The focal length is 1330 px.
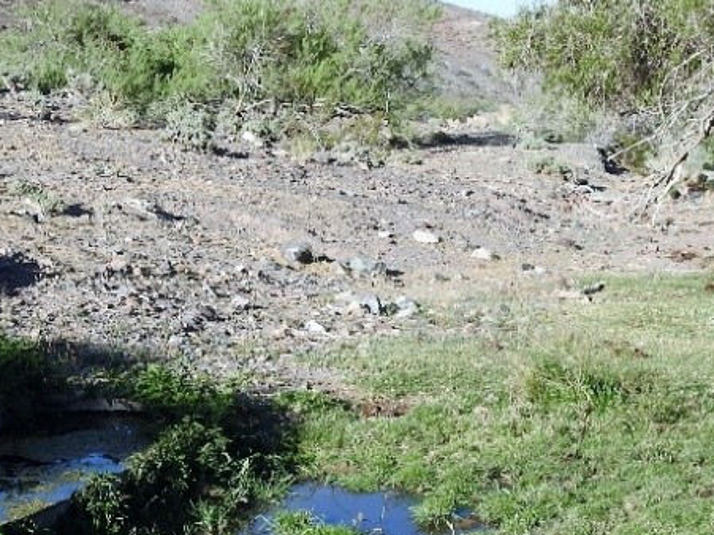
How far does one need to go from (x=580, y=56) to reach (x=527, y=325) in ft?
18.4

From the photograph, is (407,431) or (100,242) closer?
(407,431)

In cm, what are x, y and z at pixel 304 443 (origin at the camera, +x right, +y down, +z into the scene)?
(-33, 111, 835)

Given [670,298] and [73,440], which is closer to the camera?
[73,440]

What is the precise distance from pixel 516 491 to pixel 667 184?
8092mm

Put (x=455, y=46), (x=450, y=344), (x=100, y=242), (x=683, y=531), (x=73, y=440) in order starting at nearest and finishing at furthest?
(x=683, y=531) → (x=73, y=440) → (x=450, y=344) → (x=100, y=242) → (x=455, y=46)

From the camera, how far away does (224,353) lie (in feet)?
32.3

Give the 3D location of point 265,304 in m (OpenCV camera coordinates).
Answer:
(-0.79, 0.32, 11.36)

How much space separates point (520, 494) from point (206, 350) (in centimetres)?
325

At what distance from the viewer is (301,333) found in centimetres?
1058

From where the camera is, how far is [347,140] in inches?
861

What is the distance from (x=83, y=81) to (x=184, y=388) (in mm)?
14524

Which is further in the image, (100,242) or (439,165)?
(439,165)

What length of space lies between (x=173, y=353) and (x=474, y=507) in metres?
3.11

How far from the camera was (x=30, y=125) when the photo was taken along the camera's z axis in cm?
1794

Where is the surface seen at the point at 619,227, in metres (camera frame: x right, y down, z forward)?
(3.31, -0.51, 16.88)

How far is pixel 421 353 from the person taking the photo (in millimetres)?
10069

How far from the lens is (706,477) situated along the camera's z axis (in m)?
7.55

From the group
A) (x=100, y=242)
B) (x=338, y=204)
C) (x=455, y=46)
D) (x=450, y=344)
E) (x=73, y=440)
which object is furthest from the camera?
(x=455, y=46)

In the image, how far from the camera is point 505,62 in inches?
644

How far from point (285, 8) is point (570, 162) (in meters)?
5.65

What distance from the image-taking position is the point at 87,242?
12291 millimetres

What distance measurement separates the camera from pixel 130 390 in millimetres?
8670
